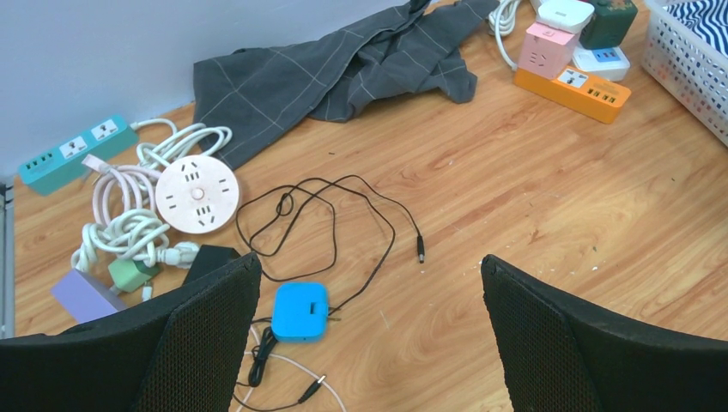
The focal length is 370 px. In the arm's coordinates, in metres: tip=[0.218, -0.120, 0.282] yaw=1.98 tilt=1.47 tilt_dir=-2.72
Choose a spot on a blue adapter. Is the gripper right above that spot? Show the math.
Blue adapter: at (301, 296)
Where the gripper would land: (398, 380)
Offset right in the image: about -0.102 m
Offset up in the image: about 0.080 m
Image right, in the arm's axes = (cos(yaw), sin(yaw)) = (cos(1.98), sin(1.98)) = (-0.398, 0.917)
Image up, in the arm's axes = (-sin(yaw), cos(yaw)) = (-0.917, -0.398)
Move = offset right * image right + offset up * image up = -0.102 * (-0.398, 0.917) + 0.080 * (-0.917, -0.398) = (-0.033, -0.125) m
New position = tip + move = (0.218, -0.120) + (-0.033, -0.125) = (0.185, -0.245) m
Length of the move = sqrt((-0.033)^2 + (-0.125)^2) = 0.129 m
Lined up (within 0.02 m)? 0.129 >= 0.02, so no
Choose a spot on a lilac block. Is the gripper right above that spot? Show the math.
Lilac block: at (87, 299)
Where the gripper would land: (398, 380)
Offset right in the image: about -0.309 m
Offset up in the image: about 0.060 m
Image right, in the arm's axes = (cos(yaw), sin(yaw)) = (cos(1.98), sin(1.98)) = (-0.398, 0.917)
Image up, in the arm's axes = (-sin(yaw), cos(yaw)) = (-0.917, -0.398)
Move = offset right * image right + offset up * image up = -0.309 * (-0.398, 0.917) + 0.060 * (-0.917, -0.398) = (0.068, -0.307) m
New position = tip + move = (0.218, -0.120) + (0.068, -0.307) = (0.286, -0.427) m
Length of the move = sqrt(0.068^2 + (-0.307)^2) = 0.314 m
Lined up (within 0.02 m)? 0.314 >= 0.02, so no
